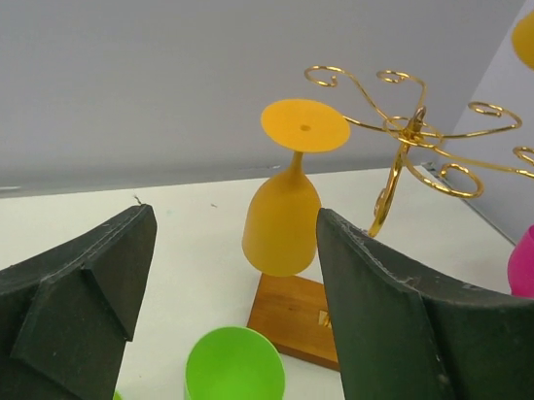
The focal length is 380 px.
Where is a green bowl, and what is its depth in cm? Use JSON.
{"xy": [233, 363], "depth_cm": 35.3}
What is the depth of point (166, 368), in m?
0.458
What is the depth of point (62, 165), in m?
0.686
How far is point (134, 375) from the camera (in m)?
0.446
